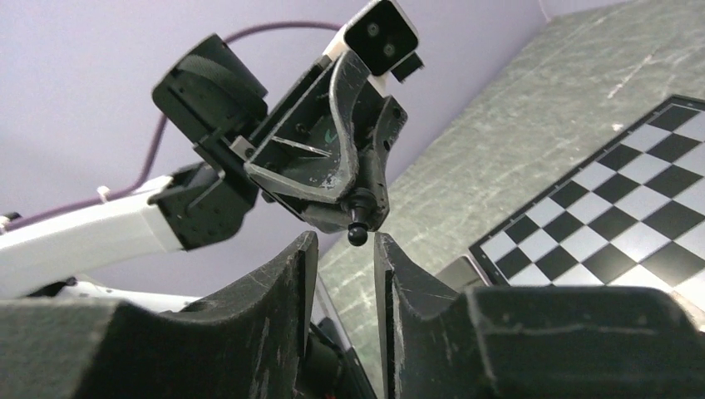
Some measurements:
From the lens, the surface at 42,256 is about 31 centimetres away.
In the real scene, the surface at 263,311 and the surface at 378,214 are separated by 9 centimetres, point to point.
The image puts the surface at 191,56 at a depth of 25 centimetres.
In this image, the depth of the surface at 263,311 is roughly 7 centimetres.
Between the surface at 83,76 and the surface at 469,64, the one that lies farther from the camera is the surface at 469,64.
